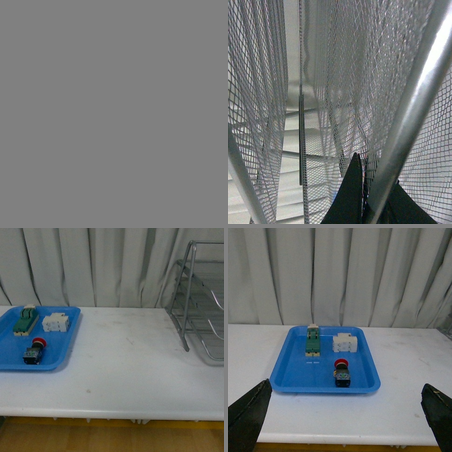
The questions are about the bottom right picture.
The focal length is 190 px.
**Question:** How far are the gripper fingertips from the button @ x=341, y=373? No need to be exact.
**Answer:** approx. 0.36 m

